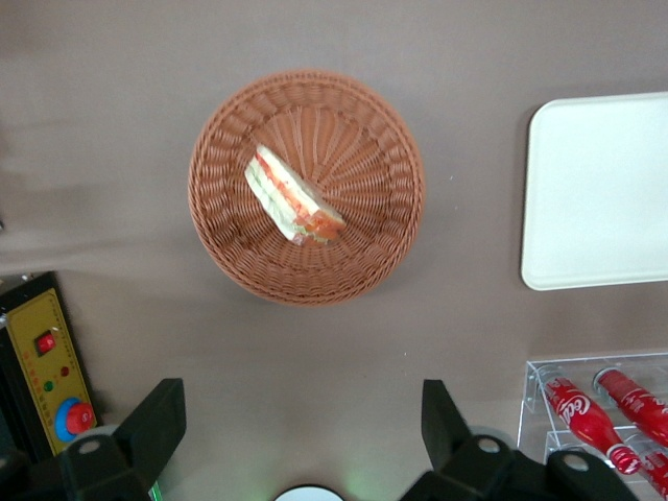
[request] What's the z-distance of the pale triangular sandwich from the camera, in inches? Return JSON.
[reply] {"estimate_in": 17.9}
[request] Between the round reddish-brown wicker basket at column 219, row 223 and the pale triangular sandwich at column 289, row 196, what's the distance, in inches? Return JSON.
[reply] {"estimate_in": 5.2}
[request] What's the minimum gripper opening that fits around the round reddish-brown wicker basket, in inches? Return JSON.
[reply] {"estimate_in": 11.5}
